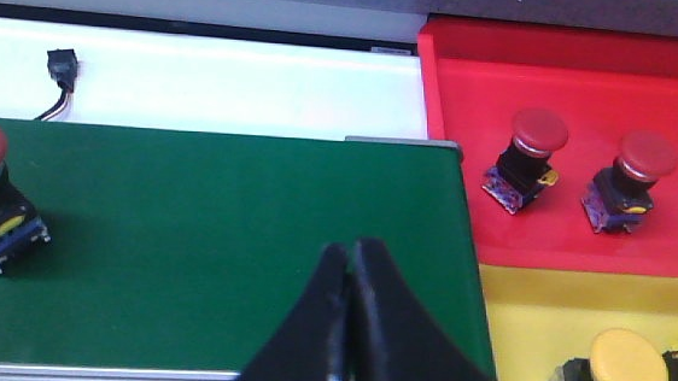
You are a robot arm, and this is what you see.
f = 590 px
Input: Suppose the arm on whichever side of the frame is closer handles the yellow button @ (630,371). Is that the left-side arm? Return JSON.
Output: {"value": "no"}
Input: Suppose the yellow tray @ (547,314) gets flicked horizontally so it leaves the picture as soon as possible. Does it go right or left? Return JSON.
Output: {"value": "right"}
